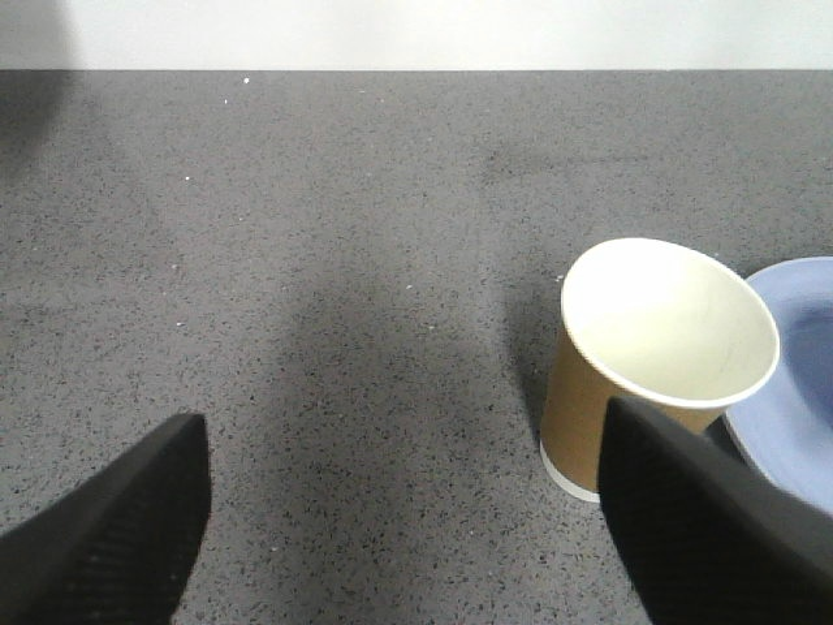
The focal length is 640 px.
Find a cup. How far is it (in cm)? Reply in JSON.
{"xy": [667, 328], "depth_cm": 31.7}
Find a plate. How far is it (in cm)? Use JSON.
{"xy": [782, 426], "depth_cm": 37.4}
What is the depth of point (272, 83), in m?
0.61
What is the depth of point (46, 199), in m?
0.49
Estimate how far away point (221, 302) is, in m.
0.43
